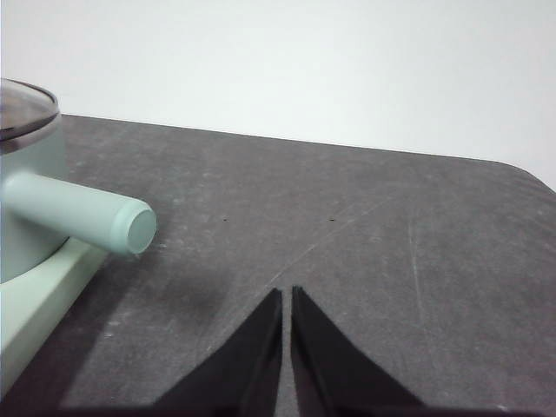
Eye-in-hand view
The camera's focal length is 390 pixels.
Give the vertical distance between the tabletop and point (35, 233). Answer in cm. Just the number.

8.1

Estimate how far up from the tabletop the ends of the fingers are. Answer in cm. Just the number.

14.3

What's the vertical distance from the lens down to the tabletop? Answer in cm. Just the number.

22.6

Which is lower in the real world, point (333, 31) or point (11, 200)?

point (11, 200)

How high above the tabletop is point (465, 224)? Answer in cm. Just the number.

0.0

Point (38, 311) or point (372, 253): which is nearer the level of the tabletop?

point (372, 253)

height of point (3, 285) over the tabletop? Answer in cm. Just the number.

5.6

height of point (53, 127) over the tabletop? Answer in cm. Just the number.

13.8

